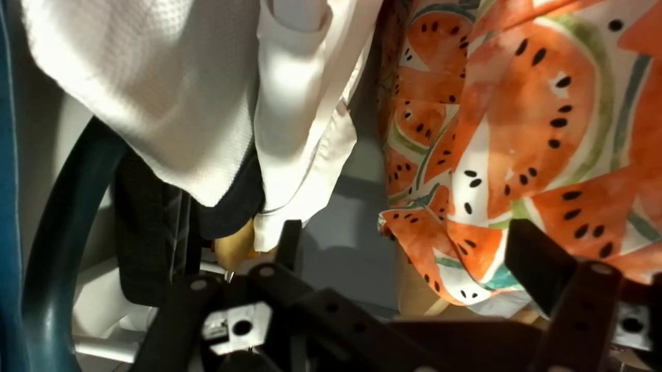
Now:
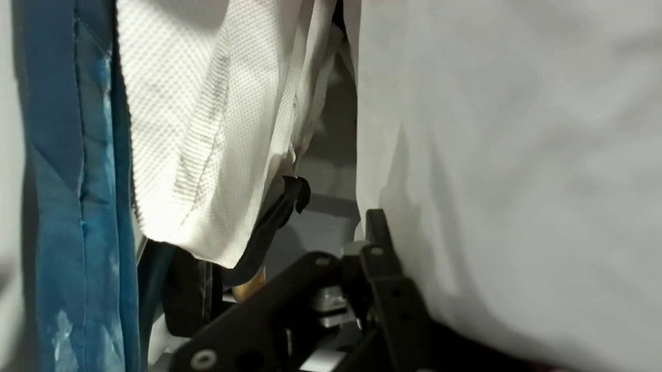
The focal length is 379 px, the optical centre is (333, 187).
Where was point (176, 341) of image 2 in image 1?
[138, 311]
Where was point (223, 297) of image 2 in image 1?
[202, 263]
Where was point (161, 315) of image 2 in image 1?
[114, 269]
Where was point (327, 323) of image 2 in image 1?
on the gripper
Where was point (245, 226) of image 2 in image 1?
[232, 146]
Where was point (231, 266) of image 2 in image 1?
[211, 204]
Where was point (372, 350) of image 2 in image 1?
on the gripper
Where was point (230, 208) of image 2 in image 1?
[211, 99]
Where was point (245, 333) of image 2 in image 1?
on the gripper
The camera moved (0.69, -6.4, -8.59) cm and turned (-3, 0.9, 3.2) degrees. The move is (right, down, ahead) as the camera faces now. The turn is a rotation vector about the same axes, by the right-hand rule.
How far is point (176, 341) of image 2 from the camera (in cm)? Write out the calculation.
In image 1: (138, 311)
Lens distortion: small
Corrected for the turn = (138, 311) rotated by (3, -0.9, -3.2) degrees = (140, 301)
Shift in y = 301 - 341 = -40 px
Pixels from centre = 301 - 187 = 114 px
Depth = (focal length · move down - pixels from centre · move ahead) / shift = (379 · (-6.4) - 114 · (-8.59)) / (-40) = (-2425.6 - (-979.26)) / (-40) = -1446.34 / (-40) = 36.2 cm
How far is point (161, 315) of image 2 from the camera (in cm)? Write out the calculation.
In image 1: (114, 269)
Lens distortion: small
Corrected for the turn = (114, 269) rotated by (3, -0.9, -3.2) degrees = (113, 261)
Shift in y = 261 - 315 = -54 px
Pixels from centre = 261 - 187 = 74 px
Depth = (focal length · move down - pixels from centre · move ahead) / shift = (379 · (-6.4) - 74 · (-8.59)) / (-54) = (-2425.6 - (-635.66)) / (-54) = -1789.94 / (-54) = 33.1 cm
